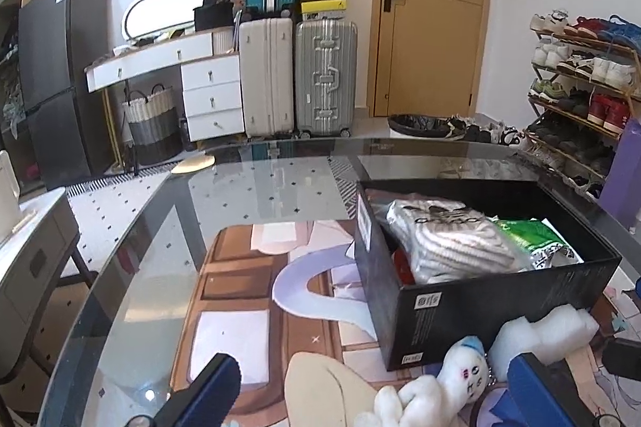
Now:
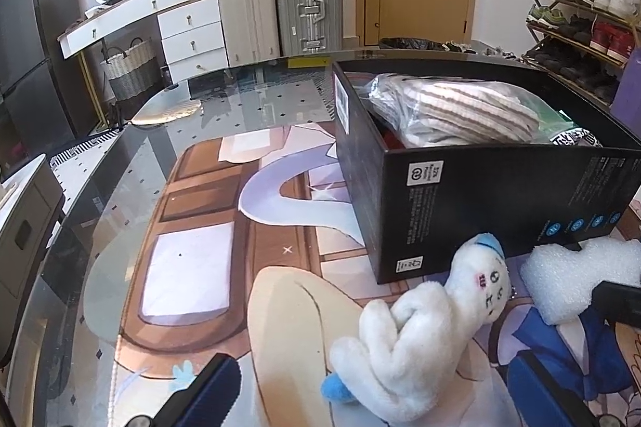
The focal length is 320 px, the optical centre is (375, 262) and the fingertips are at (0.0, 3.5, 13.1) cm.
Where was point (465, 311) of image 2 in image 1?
[451, 396]
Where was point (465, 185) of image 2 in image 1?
[457, 304]
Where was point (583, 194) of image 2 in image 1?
[552, 299]
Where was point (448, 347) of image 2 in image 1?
[438, 420]
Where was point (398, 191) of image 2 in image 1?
[407, 312]
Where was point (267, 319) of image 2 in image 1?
[300, 394]
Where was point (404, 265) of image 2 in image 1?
[408, 359]
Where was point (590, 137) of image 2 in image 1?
[566, 248]
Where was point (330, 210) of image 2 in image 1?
[349, 308]
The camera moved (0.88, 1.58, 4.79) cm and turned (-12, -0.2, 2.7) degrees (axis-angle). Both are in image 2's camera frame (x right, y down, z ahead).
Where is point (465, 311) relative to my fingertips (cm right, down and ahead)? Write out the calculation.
Same point in image 1: (451, 396)
Lens distortion: too large to triangulate
Depth ≈ 11.7 cm
Right of the camera = (x − centre x) × depth ÷ focal length = (465 − 375) × 11.7 ÷ 320 = 3.3 cm
Down from the camera = (y − centre y) × depth ÷ focal length = (311 − 262) × 11.7 ÷ 320 = 1.8 cm
Offset = (right, down, depth) − fingertips = (3.3, 1.8, 11.7) − (0.0, 3.5, 13.1) = (3.3, -1.7, -1.4) cm
Is that point where the fingertips would close? no
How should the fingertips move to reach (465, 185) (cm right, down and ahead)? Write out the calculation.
Same point in image 1: (457, 304)
Lens distortion: too large to triangulate
Depth ≈ 11.6 cm
Right of the camera ≈ 3.4 cm
Down from the camera ≈ -2.9 cm
Offset = (right, down, depth) − fingertips = (3.4, -2.9, 11.6) − (0.0, 3.5, 13.1) = (3.4, -6.4, -1.5) cm
Is that point where the fingertips would close? no
